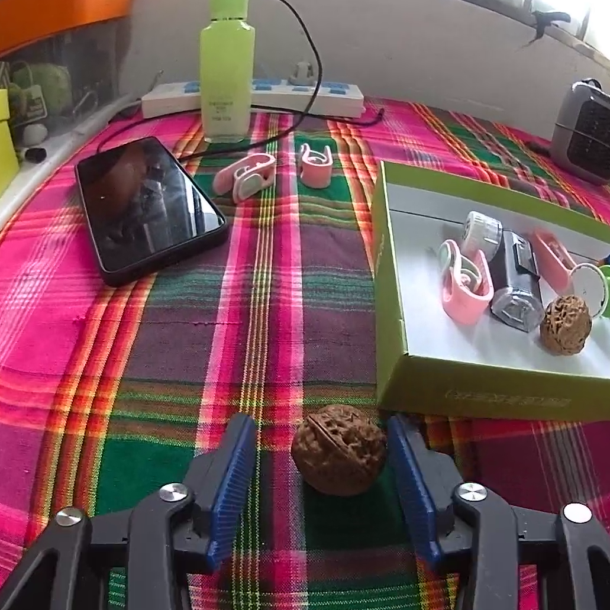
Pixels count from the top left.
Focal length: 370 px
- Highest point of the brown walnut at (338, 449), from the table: 2 cm
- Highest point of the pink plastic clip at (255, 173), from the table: 2 cm
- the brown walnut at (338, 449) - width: 3 cm
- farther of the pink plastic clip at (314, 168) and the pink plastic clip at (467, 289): The pink plastic clip at (314, 168)
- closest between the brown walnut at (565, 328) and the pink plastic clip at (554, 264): The brown walnut
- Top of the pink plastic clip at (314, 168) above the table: 2 cm
